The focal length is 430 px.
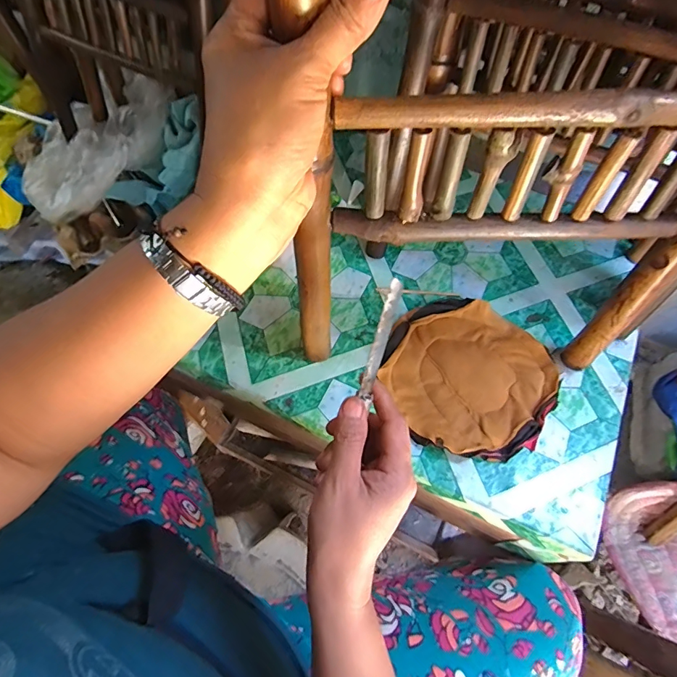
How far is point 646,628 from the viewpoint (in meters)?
0.595

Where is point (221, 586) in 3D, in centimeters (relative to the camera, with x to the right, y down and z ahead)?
(-10.8, 22.8, 39.7)

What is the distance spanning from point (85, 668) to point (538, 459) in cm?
37.1

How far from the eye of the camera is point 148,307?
22.6 cm

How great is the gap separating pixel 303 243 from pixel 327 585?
0.732 feet

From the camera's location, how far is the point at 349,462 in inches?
10.97

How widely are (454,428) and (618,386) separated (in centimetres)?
18.4

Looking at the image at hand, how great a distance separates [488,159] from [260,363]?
0.942ft

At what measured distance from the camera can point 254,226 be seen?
0.208m

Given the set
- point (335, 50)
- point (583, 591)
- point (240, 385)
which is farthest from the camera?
point (583, 591)

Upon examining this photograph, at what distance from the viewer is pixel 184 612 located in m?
0.356

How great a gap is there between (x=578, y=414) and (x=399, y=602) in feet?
0.854

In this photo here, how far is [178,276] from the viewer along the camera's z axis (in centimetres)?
21.3

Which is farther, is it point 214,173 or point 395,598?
point 395,598

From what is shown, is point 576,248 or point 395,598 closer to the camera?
point 395,598

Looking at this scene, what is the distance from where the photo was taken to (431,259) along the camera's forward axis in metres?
0.512

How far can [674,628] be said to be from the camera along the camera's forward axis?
1.948 ft

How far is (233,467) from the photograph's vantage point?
968mm

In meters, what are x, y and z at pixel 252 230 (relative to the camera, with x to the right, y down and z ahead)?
(-0.042, -0.052, 0.209)

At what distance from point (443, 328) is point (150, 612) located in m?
0.362

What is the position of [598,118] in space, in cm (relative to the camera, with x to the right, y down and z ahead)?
(13.7, -11.6, 22.8)

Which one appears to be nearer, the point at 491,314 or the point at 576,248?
the point at 491,314

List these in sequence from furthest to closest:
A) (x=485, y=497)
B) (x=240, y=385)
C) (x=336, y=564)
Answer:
(x=240, y=385)
(x=485, y=497)
(x=336, y=564)
